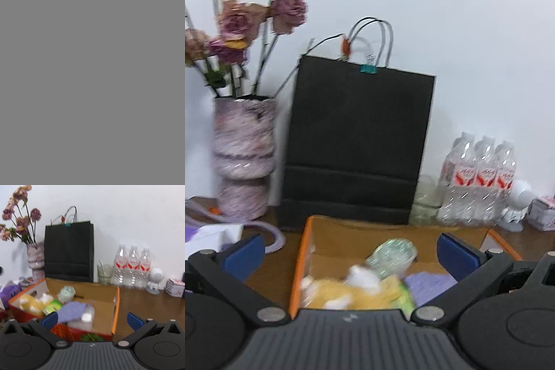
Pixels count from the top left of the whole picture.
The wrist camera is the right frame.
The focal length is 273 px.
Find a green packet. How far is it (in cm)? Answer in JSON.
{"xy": [406, 302], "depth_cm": 29.5}
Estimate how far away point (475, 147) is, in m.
0.611
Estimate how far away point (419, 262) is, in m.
0.449
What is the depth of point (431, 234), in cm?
43.5
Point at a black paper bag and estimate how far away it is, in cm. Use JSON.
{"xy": [357, 142], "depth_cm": 48.0}
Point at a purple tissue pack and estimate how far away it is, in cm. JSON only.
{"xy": [190, 241], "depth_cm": 26.8}
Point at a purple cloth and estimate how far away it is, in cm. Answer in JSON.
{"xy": [429, 286], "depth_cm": 34.3}
